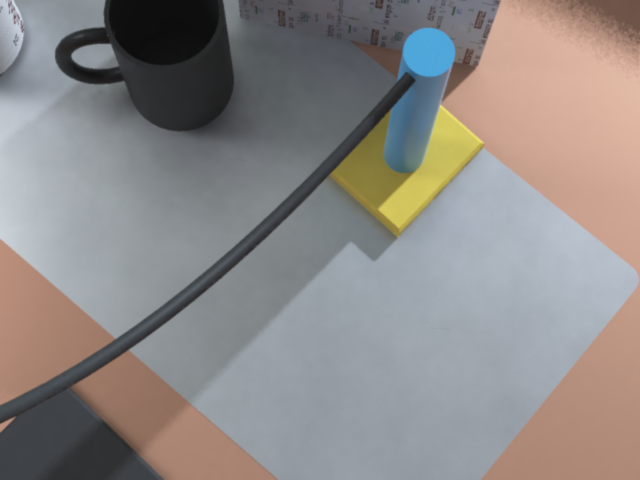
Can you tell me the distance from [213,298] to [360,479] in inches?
5.76

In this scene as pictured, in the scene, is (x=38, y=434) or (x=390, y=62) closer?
(x=38, y=434)

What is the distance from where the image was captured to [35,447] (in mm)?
841

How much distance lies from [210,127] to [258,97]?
37 mm

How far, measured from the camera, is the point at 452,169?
0.884 m

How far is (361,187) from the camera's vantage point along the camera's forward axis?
881 millimetres

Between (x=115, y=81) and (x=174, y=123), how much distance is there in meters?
0.046

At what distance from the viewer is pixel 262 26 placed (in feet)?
3.021

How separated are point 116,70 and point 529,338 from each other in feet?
1.024

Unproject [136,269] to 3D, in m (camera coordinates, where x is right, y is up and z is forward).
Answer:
(-0.117, -0.019, 0.882)

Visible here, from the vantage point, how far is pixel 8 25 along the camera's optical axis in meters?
0.871

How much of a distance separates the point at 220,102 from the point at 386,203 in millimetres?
125

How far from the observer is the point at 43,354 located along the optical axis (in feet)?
2.852

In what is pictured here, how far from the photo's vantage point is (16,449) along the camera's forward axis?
2.758ft

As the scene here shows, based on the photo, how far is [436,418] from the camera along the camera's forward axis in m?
0.863

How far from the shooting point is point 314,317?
877mm

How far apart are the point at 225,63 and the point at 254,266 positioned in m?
0.131

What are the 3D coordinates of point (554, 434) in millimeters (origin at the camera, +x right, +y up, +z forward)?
(146, -121, 862)

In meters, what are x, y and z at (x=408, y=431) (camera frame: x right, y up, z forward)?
(0.055, -0.119, 0.861)
